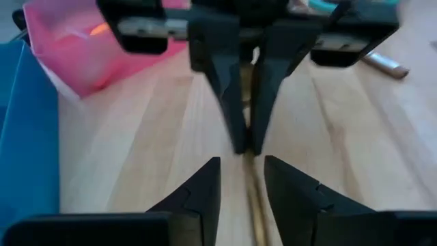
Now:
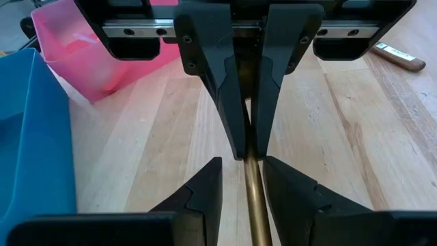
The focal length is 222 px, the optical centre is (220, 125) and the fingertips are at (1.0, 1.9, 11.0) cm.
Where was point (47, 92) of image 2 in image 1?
[35, 86]
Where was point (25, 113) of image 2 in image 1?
[9, 107]
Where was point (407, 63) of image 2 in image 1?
[391, 70]
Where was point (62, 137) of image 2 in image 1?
[48, 131]
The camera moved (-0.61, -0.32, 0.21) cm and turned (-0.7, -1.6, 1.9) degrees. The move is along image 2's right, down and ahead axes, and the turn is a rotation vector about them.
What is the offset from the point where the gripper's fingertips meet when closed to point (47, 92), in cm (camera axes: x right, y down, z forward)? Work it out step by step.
Match in image 1: (35, 86)
Lens distortion: small
Corrected for the turn = (35, 86) rotated by (0.7, 1.6, -1.9) degrees = (44, 90)
Parallax in x = 44 - 47 = -3 px, too small to triangulate
Estimated depth ≈ 23.5 cm
Right of the camera ≈ -18.6 cm
Down from the camera ≈ -3.5 cm
Offset = (right, down, depth) - fingertips = (-18.6, -3.5, 23.5) - (1.0, 1.9, 11.0) = (-19.6, -5.4, 12.5) cm
Would the fingertips close on that exact spot? no
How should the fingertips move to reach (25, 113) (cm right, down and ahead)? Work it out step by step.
Match in image 1: (9, 107)
Lens distortion: small
Corrected for the turn = (9, 107) rotated by (0.7, 1.6, -1.9) degrees = (20, 111)
Parallax in x = 20 - 25 = -5 px, too small to triangulate
Estimated depth ≈ 17.4 cm
Right of the camera ≈ -15.5 cm
Down from the camera ≈ -1.0 cm
Offset = (right, down, depth) - fingertips = (-15.5, -1.0, 17.4) - (1.0, 1.9, 11.0) = (-16.5, -2.9, 6.4) cm
Would the fingertips close on that exact spot? no
